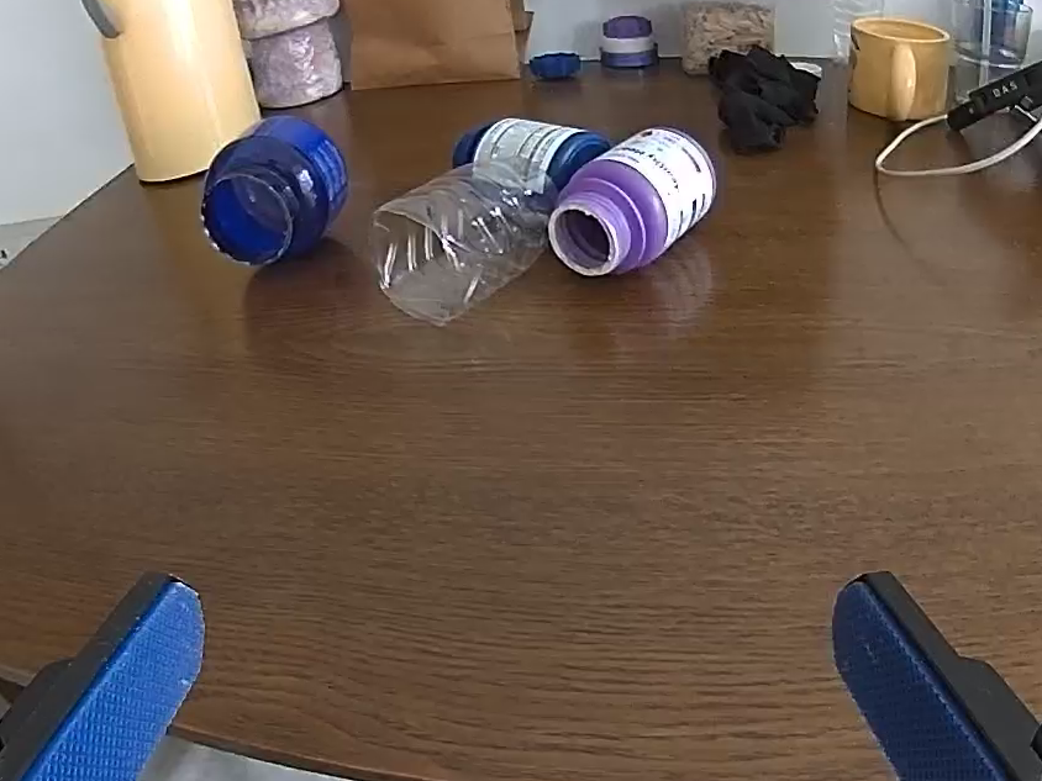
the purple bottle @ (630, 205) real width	6 cm.
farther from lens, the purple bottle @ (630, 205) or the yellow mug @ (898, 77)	The yellow mug.
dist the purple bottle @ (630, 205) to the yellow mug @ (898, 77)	34 cm.
